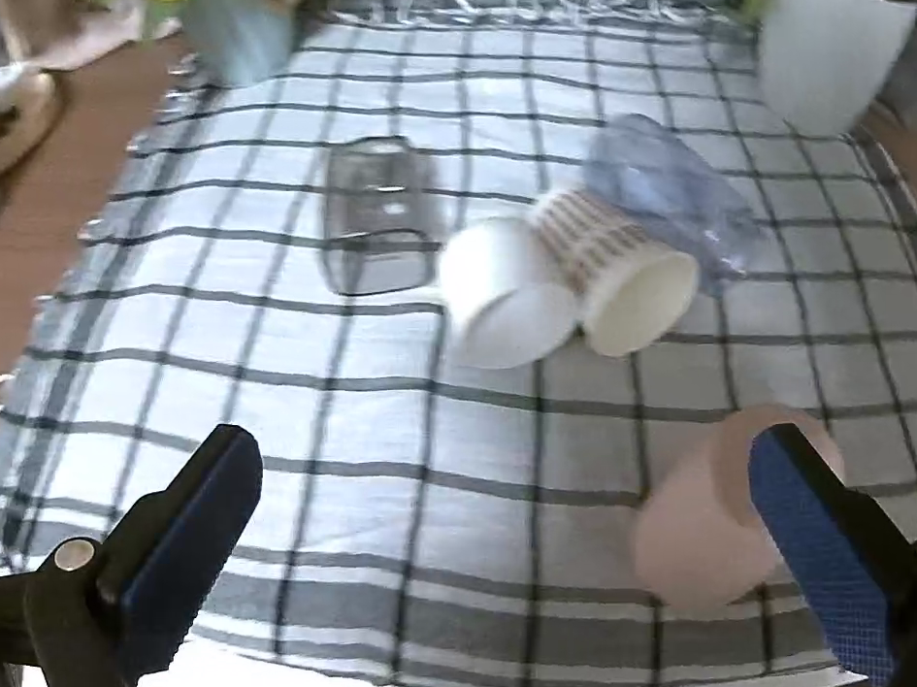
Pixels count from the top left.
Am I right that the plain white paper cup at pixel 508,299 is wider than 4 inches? no
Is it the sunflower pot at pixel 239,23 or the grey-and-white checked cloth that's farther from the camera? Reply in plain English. When the sunflower pot at pixel 239,23 and the grey-and-white checked cloth are compared by camera distance, the farther is the sunflower pot.
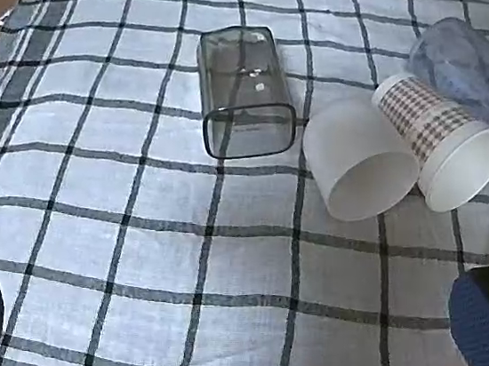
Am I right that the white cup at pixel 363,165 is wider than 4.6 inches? no
